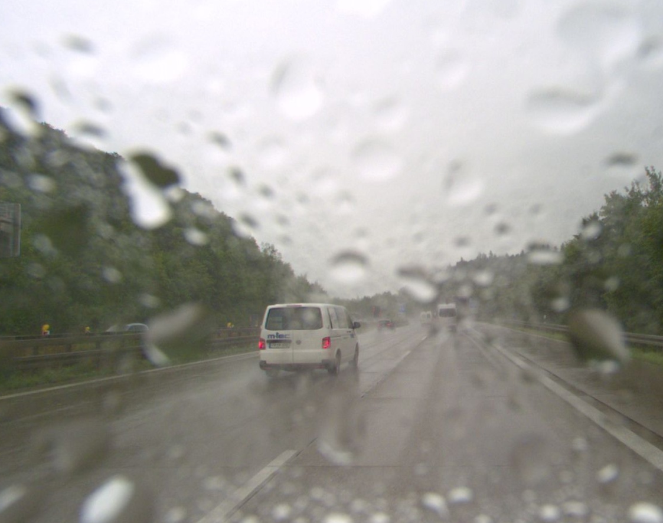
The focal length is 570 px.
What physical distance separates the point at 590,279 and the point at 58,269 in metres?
49.2

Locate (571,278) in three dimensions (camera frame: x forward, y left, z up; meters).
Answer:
(47.14, -21.11, -1.39)

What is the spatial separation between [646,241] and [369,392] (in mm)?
21523

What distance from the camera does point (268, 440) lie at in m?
12.9

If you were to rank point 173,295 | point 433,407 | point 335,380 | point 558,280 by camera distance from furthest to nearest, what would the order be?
point 173,295 > point 558,280 > point 335,380 > point 433,407

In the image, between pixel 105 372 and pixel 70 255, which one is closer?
pixel 105 372

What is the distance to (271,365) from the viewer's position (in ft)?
43.7

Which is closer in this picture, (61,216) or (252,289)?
(252,289)

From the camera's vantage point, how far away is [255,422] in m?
13.0

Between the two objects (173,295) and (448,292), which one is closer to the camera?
(448,292)

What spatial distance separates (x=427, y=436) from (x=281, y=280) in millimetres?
7106

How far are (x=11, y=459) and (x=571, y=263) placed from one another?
4704 cm

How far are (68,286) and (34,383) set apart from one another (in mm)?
48968

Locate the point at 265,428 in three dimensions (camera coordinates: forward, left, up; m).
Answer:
(13.07, 1.37, -3.74)

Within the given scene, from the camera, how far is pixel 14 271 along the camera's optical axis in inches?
2092

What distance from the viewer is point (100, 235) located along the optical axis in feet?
221

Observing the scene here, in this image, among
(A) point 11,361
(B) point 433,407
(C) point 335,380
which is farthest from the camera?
(A) point 11,361

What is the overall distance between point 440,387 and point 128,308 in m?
60.9

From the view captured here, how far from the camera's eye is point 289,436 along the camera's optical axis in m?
13.0

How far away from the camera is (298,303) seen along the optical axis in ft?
44.3

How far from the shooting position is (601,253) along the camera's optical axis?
37.7 metres

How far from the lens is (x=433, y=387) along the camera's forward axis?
1124 cm

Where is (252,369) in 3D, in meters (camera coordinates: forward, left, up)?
(13.39, 1.66, -2.46)
